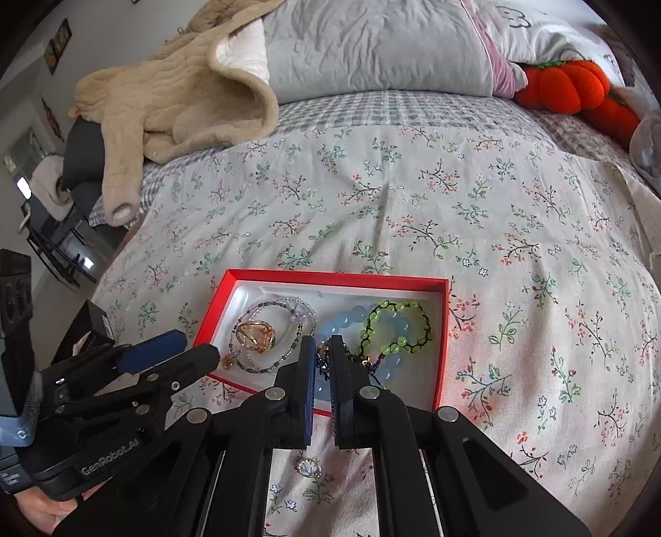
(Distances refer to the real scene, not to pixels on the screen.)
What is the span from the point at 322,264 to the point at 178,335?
0.150 meters

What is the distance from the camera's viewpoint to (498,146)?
0.265 metres

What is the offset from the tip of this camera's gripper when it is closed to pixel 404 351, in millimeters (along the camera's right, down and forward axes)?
(48, 8, 15)

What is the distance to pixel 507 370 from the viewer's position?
14.7cm

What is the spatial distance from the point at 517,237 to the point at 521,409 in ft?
0.574

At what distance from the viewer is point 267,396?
0.247 feet

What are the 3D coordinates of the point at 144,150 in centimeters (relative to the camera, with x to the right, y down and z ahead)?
(-68.5, -49.3, 69.9)

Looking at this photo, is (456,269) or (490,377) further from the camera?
(456,269)

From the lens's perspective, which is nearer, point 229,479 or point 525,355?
point 229,479

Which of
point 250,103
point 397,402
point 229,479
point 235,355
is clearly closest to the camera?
point 229,479

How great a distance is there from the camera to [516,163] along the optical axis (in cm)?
25.2

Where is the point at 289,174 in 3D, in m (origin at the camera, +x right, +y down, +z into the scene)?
(-0.054, -0.168, 0.383)

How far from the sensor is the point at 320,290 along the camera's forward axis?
0.620 ft

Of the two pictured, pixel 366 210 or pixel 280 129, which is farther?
pixel 280 129

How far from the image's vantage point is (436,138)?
0.988 ft

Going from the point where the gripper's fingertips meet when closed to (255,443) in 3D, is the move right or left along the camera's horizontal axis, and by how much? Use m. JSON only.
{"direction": "left", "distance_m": 0.019}

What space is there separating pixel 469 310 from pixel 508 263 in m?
0.069

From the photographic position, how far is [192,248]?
337mm

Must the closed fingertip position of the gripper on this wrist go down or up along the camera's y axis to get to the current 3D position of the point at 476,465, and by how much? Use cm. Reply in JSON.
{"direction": "down", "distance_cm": 1.6}

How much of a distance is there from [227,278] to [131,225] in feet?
2.368

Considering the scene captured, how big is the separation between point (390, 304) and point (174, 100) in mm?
980

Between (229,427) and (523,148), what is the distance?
0.445 m

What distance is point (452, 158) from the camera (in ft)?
0.952

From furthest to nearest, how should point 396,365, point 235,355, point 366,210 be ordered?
point 366,210 → point 235,355 → point 396,365

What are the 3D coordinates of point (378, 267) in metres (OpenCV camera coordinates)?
(0.051, -0.010, 0.231)

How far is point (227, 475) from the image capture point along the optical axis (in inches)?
1.72

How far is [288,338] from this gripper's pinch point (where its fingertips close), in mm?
58
